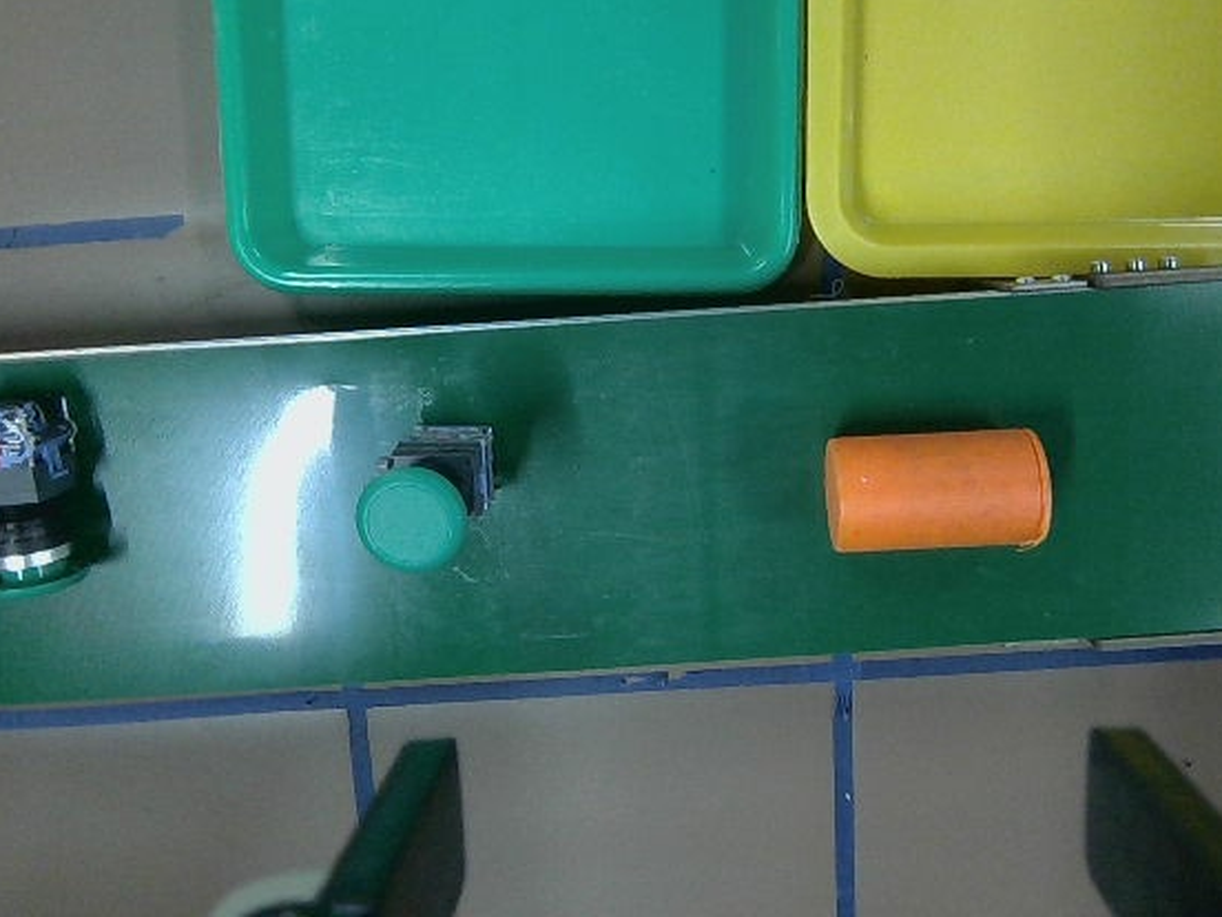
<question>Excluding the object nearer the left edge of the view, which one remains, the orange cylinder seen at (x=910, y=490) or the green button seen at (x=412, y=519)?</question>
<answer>the orange cylinder</answer>
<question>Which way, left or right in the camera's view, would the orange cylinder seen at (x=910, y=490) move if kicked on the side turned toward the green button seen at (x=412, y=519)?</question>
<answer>right</answer>
